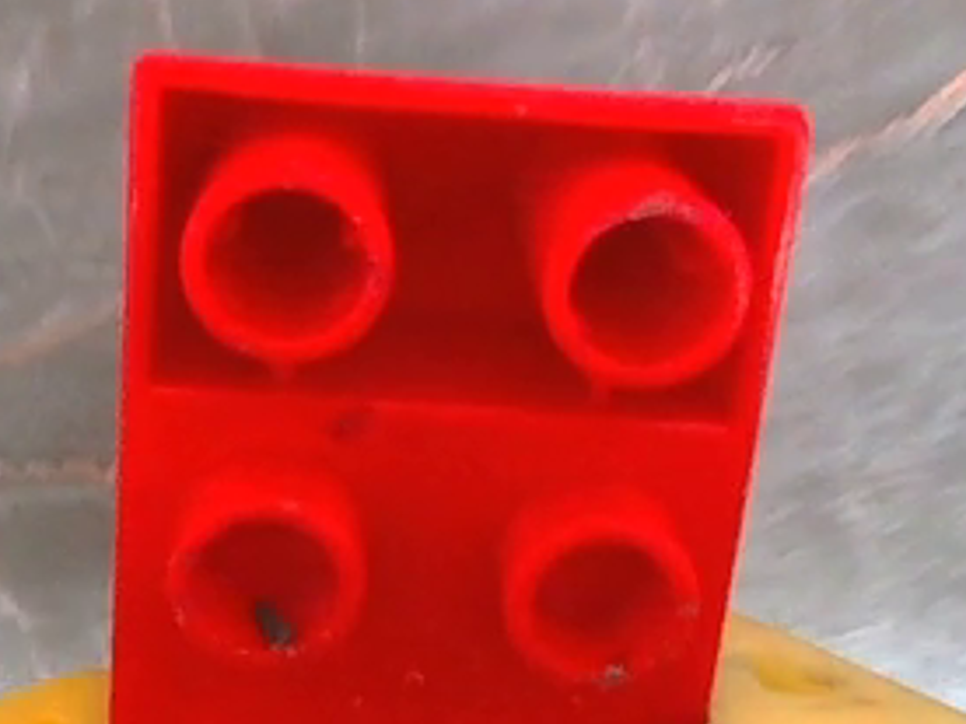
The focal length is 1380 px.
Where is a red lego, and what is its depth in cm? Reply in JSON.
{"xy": [453, 327], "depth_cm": 6.6}
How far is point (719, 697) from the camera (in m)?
0.080
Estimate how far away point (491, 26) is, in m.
0.131
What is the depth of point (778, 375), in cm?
13.3
